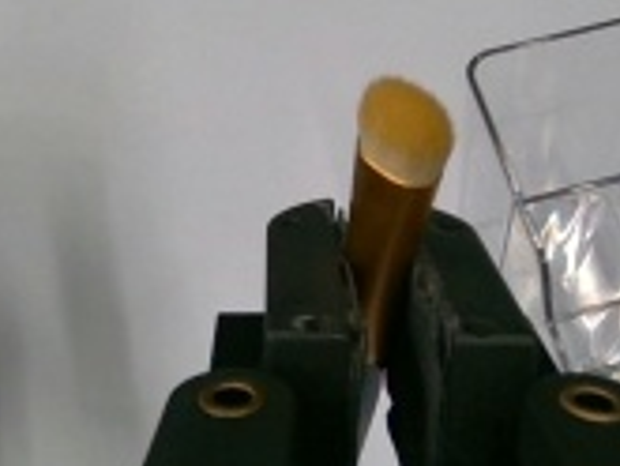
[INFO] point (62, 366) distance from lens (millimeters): 304
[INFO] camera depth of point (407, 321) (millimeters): 90
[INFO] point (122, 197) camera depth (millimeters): 334
